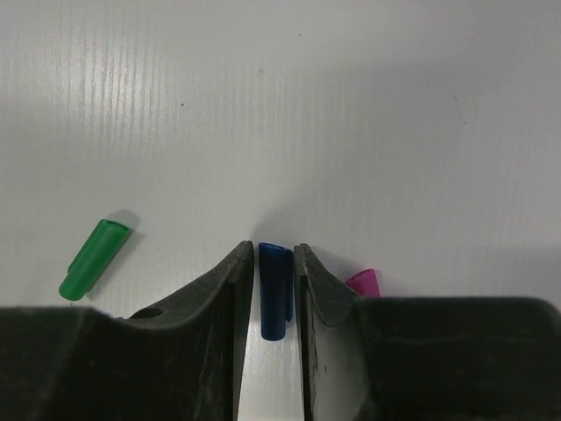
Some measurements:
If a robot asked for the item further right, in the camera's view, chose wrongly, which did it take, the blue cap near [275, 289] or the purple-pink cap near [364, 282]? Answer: the blue cap
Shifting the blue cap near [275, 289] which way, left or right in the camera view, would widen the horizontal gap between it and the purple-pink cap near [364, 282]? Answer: left
